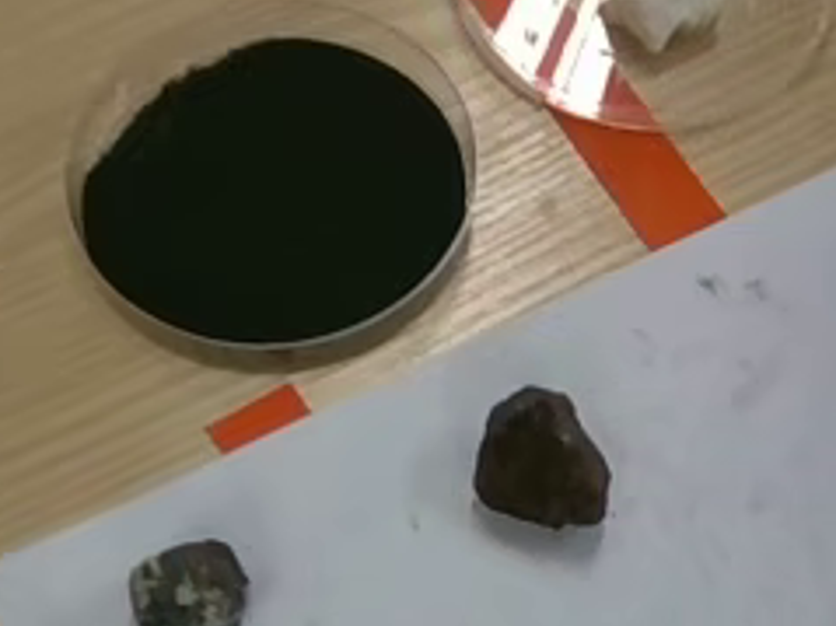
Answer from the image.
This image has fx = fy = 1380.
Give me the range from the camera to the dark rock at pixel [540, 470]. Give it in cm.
Somewhere near 26.2 cm.
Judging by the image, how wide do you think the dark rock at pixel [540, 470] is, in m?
It measures about 0.025 m.
